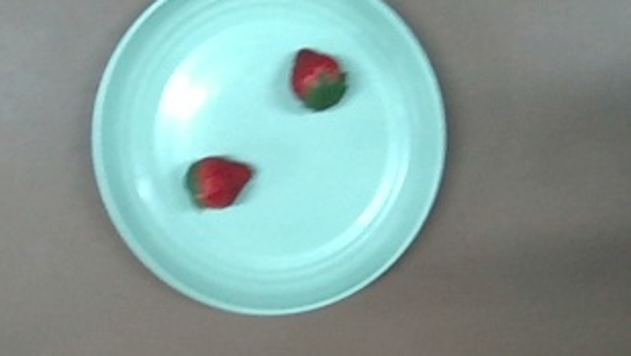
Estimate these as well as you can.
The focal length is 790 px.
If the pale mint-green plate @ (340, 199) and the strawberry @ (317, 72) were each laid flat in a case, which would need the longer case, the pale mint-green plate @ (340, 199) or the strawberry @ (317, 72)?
the pale mint-green plate
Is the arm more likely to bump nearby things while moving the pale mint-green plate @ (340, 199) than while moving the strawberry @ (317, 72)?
yes
